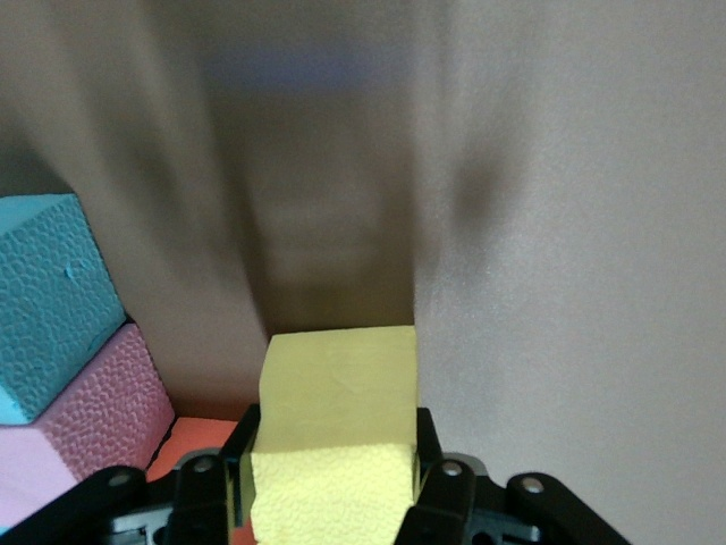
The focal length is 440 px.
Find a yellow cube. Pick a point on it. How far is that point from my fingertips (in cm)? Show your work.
Where the fingertips would meet: at (339, 443), depth ≈ 16.4 cm
Yellow cube: at (335, 437), depth ≈ 12.9 cm
Ahead = object depth - fingertip depth = 12.9 - 16.4 = -3.5 cm
Right of the fingertips ≈ 0.1 cm
Down from the fingertips ≈ -1.5 cm
Straight-line distance = √(ahead² + right² + down²) = √((-3.5)² + 0.1² + (-1.5)²) = 3.8 cm
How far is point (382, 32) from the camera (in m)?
0.13
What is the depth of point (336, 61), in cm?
13.2
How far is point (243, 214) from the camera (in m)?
0.16
